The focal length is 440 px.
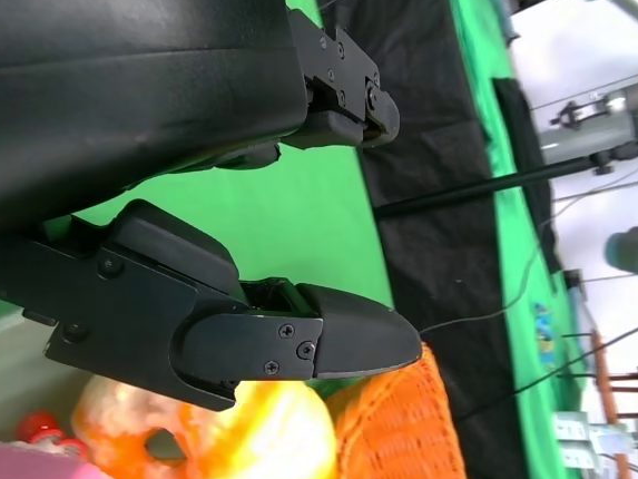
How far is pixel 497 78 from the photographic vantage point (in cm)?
100.1

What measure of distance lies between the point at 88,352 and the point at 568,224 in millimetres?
2069

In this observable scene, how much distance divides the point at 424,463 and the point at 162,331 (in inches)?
15.59

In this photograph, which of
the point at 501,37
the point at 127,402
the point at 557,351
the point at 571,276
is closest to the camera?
the point at 127,402

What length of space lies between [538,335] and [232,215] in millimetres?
755

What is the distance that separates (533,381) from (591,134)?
1.004 meters

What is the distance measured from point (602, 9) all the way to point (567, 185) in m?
0.665

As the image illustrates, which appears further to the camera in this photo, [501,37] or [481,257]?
[501,37]

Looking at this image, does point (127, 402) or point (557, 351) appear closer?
point (127, 402)

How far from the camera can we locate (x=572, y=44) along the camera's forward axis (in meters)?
1.705

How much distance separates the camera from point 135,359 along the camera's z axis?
74mm

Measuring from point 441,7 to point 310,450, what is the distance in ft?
2.671

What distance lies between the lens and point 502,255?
31.27 inches

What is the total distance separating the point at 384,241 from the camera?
89.3cm

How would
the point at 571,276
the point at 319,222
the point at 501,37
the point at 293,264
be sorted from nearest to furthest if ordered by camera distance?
the point at 293,264, the point at 319,222, the point at 501,37, the point at 571,276

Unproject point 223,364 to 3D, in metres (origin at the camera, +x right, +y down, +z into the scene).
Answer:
(-0.018, 0.023, 0.080)

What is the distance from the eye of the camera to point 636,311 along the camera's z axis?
1821 mm

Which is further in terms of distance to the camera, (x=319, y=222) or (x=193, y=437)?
(x=319, y=222)

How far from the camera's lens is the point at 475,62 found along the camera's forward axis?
32.94 inches

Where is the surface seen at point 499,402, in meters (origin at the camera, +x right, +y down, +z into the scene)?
(0.346, 0.313, 0.829)

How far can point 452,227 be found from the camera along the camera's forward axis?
2.709 feet

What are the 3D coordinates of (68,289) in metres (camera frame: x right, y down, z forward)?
(-0.039, 0.008, 0.068)

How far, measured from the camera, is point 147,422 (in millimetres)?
158
